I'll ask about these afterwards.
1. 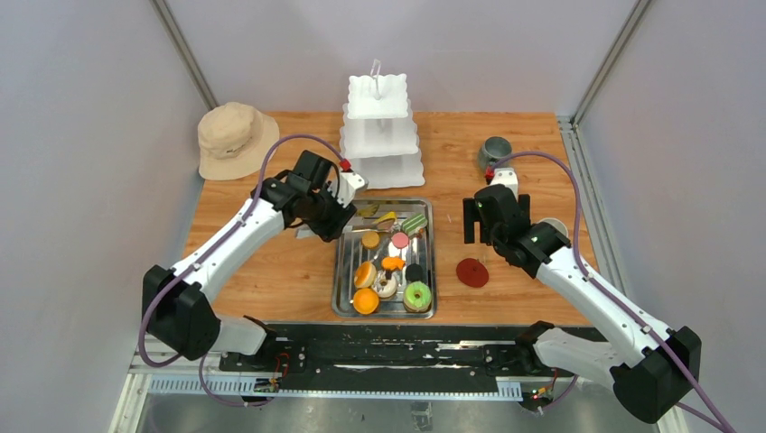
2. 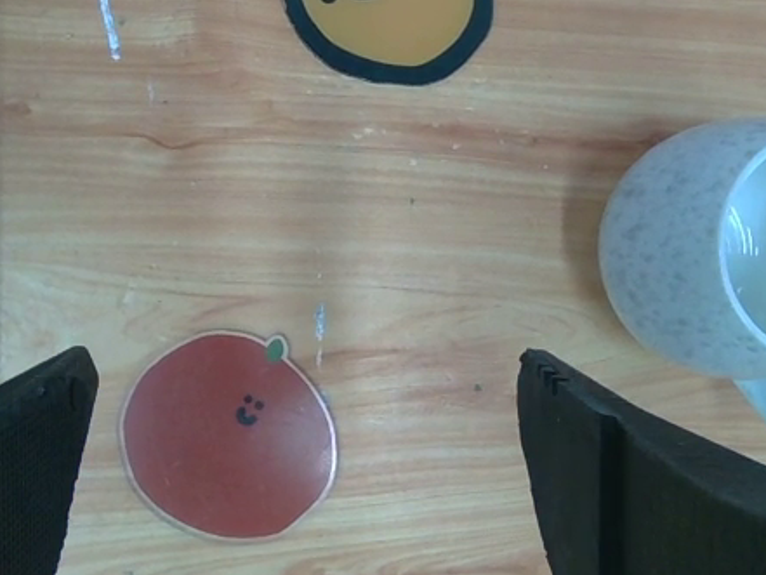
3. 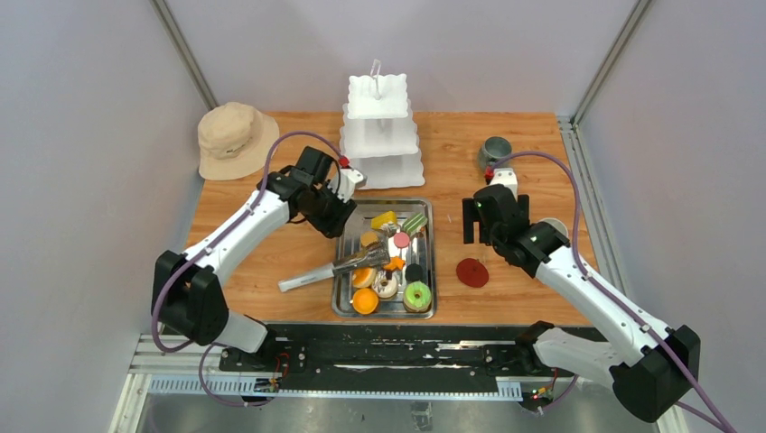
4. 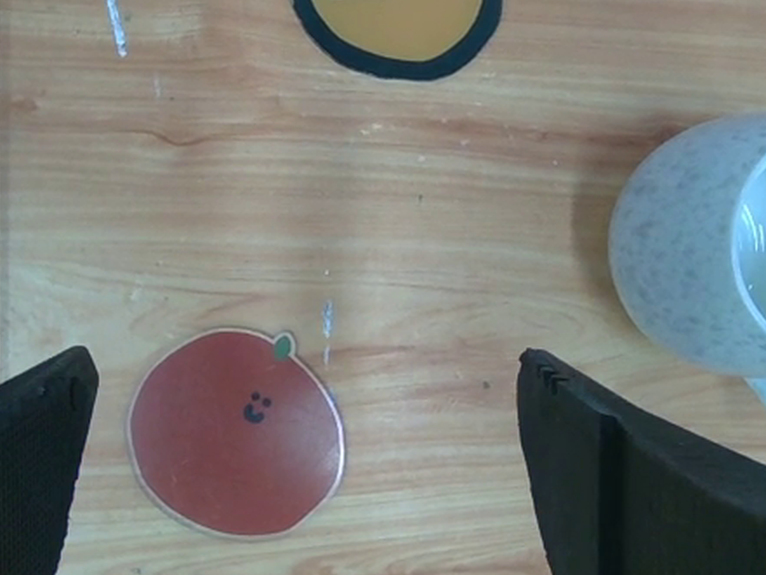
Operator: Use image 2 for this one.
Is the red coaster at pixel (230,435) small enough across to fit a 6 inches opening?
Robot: Yep
